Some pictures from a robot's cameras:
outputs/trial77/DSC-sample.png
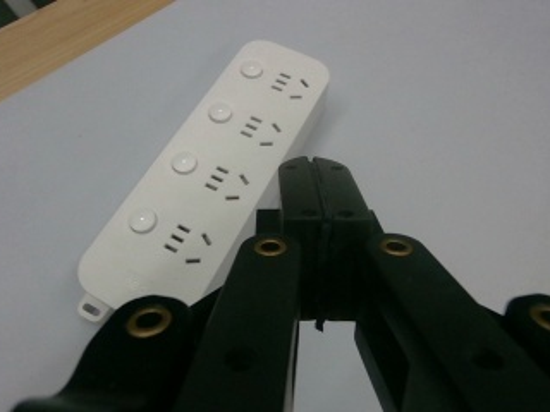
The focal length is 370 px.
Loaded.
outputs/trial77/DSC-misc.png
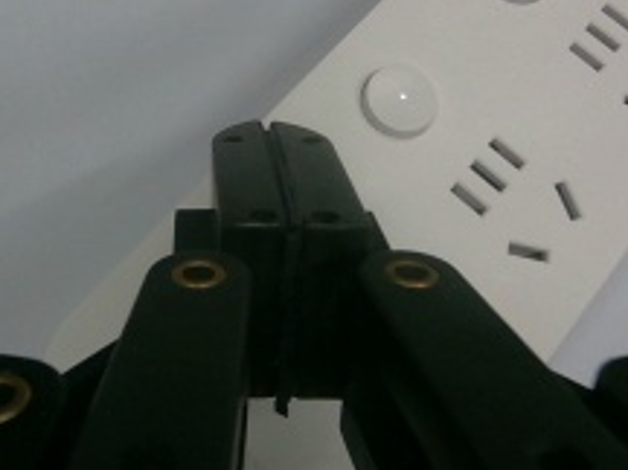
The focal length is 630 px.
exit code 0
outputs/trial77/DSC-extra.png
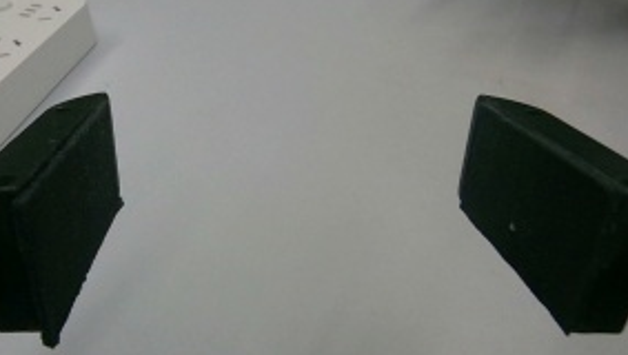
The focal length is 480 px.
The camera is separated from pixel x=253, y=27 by 34.4 cm.
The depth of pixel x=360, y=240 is 22.2 cm.
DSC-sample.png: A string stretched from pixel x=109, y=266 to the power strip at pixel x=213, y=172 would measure 7.7 cm.
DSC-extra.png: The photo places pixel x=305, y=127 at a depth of 27.2 cm.
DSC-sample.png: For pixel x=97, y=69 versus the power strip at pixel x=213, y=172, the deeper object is pixel x=97, y=69.
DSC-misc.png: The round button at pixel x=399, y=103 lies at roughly 12.4 cm from the camera.
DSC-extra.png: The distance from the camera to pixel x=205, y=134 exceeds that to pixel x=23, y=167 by 18.8 cm.
